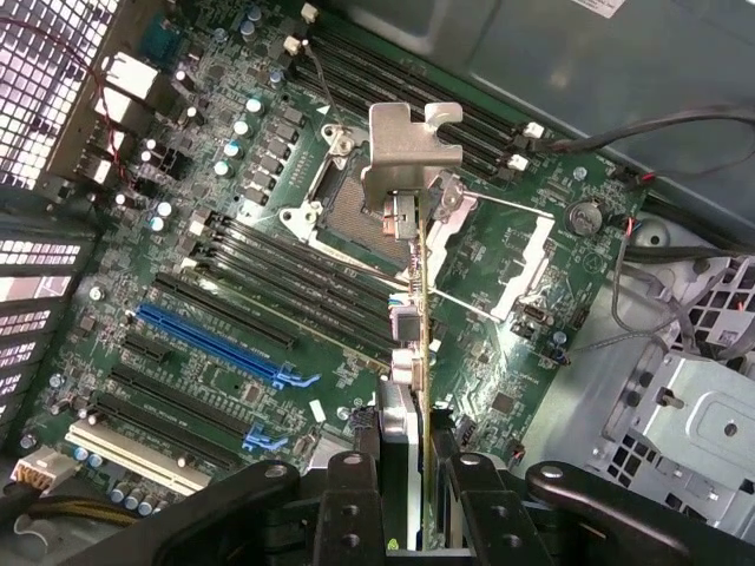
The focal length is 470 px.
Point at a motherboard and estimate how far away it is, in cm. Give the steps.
Location: (224, 341)
Edge pixels: (100, 200), (542, 399)
Size in the image = sqrt((542 - 100)**2 + (399 - 200)**2) = 485 px
Physical size ~ 29.3 cm
Depth = focal length * physical size / size in the image = 470 * 29.3 / 485 = 28.4 cm
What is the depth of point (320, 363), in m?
0.282
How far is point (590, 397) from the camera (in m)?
0.305
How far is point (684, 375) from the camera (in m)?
0.206
